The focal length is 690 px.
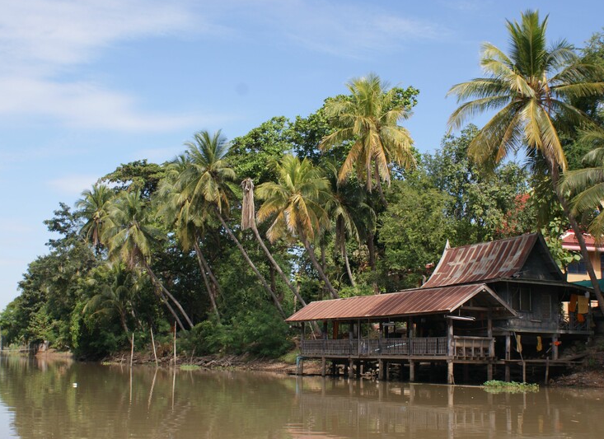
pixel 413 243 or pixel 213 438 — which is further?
pixel 413 243

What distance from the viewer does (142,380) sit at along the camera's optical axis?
29.7 meters

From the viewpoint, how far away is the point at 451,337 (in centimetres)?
2442

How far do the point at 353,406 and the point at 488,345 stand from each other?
8.81 meters

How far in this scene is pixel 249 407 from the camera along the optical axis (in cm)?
1787

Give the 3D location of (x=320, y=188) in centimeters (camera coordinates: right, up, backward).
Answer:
(98, 162, -3559)

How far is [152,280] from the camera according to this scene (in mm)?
46154

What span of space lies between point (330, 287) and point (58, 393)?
1651 centimetres

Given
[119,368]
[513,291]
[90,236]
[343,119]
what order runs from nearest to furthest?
[513,291]
[343,119]
[119,368]
[90,236]

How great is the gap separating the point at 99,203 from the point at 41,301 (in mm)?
22165

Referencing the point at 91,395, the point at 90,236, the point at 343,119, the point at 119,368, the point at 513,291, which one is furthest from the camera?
the point at 90,236

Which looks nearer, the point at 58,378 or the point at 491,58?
the point at 491,58

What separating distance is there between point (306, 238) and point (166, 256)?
16605 millimetres

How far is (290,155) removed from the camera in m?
35.6

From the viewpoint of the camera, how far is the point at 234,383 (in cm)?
2722

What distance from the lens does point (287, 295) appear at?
4228 centimetres

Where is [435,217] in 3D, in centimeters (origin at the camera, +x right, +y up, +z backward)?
(664, 8, -3427)

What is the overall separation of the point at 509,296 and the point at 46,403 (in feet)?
54.7

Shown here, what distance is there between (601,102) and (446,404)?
14390 mm

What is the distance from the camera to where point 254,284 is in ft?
141

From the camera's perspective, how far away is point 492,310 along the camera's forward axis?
2567cm

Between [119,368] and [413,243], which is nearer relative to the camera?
[413,243]

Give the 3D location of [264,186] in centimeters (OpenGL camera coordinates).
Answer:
(-192, 167, -3483)
